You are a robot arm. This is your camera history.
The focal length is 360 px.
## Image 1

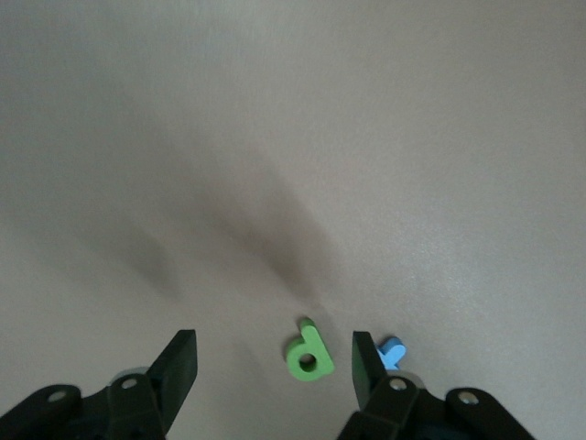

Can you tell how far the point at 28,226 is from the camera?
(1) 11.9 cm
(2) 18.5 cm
(2) 18.5 cm
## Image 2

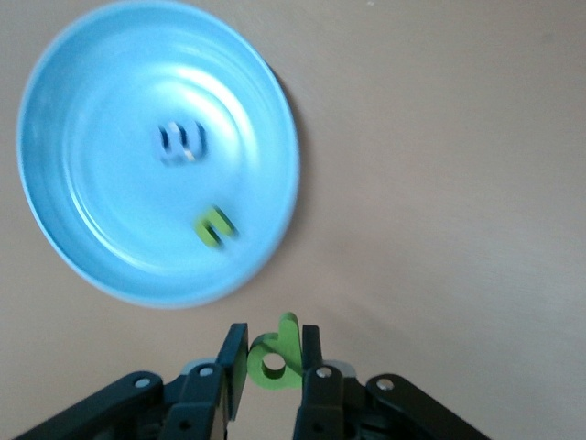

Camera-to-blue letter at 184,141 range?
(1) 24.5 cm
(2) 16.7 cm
(1) 24.5 cm
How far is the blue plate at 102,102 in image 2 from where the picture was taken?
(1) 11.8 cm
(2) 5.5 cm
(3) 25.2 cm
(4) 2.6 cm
(3) 25.2 cm
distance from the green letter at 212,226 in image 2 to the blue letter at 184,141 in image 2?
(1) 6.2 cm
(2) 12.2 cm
(1) 6.2 cm
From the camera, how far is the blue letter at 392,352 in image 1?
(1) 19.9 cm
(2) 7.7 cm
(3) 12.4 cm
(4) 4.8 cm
(1) 19.9 cm
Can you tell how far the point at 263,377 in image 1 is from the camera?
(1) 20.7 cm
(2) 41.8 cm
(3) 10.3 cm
(1) 20.7 cm
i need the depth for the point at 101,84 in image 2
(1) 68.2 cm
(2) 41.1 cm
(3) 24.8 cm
(3) 24.8 cm
